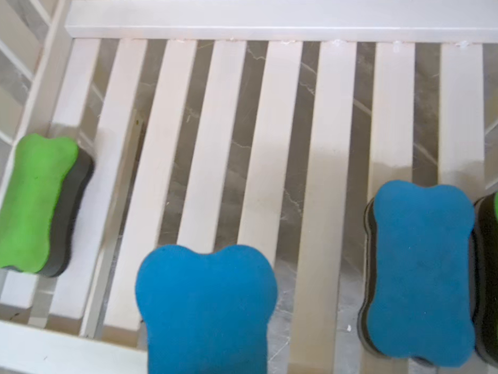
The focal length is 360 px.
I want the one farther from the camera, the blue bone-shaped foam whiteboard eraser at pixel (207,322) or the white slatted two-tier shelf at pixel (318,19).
the white slatted two-tier shelf
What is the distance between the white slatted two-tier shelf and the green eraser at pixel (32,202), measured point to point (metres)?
Approximately 0.18 m.
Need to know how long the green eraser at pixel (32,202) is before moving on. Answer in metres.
Around 0.07 m, longest side.
